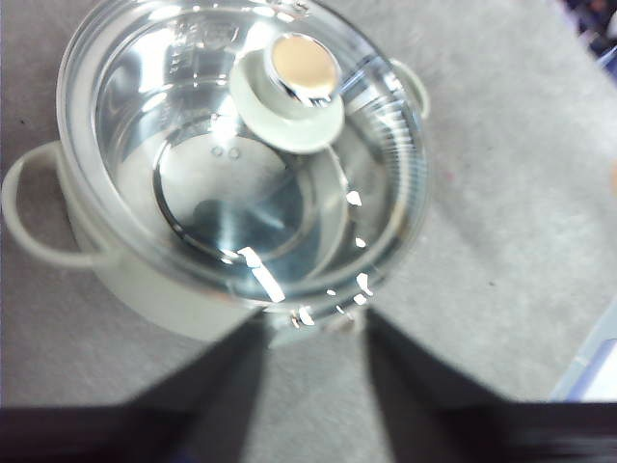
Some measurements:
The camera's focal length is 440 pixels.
**Question:** I'm aiming for the lid at [242, 145]: left or right from here?
**Answer:** left

**Question:** Need depth of the lid at [242, 145] from the camera. Round it. Write numbers in words.
**Answer:** forty centimetres

